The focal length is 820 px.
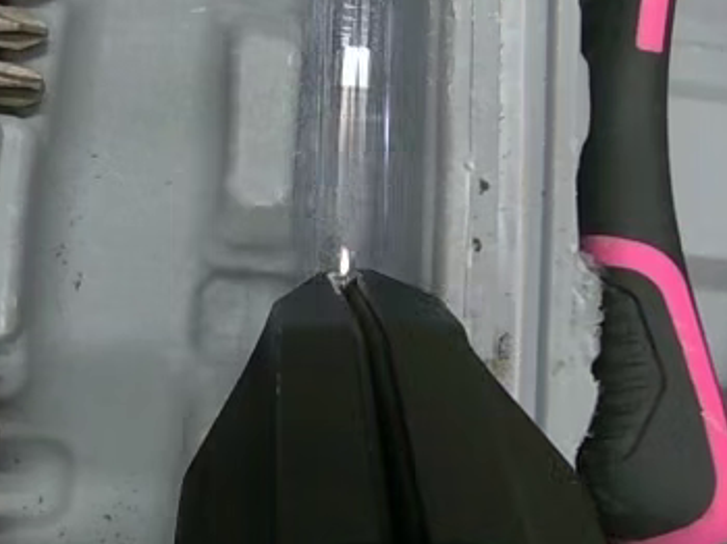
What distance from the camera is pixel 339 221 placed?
0.109 meters

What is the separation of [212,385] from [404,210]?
0.114 ft

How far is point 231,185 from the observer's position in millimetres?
108

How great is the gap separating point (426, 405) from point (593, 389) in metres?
0.048

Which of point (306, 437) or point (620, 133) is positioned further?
point (620, 133)

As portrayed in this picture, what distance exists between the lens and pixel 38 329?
105 millimetres

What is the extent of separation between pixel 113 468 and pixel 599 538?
65mm

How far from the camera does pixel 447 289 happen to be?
0.104 meters

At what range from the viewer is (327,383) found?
0.073 metres

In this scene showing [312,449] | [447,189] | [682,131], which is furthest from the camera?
[682,131]

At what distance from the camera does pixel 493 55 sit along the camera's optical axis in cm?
10.9

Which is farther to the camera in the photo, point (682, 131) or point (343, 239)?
point (682, 131)

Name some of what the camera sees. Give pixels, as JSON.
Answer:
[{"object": "clear-handled screwdriver", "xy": [356, 75]}]

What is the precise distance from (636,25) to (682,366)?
0.156ft

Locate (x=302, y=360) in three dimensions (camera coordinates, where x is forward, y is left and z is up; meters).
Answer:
(0.077, 0.006, -0.008)

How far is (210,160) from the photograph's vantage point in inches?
4.45

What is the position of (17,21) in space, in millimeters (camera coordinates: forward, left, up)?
(100, 45, 33)

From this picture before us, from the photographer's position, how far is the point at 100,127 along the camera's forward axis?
11.1 centimetres
